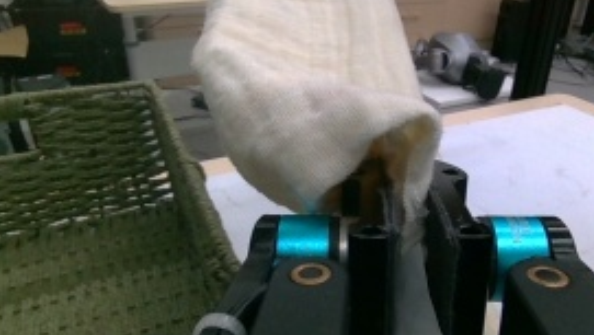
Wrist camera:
the spot at pixel (522,86) depth from viewpoint	155 centimeters
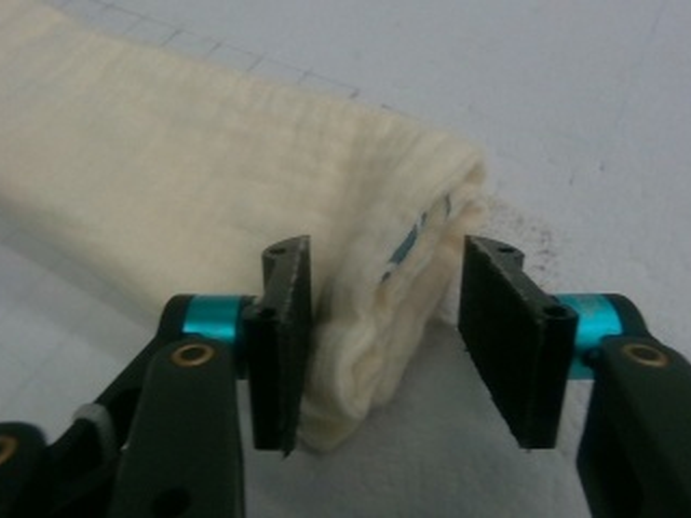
the towel at (150,171) depth from viewpoint	11 centimeters
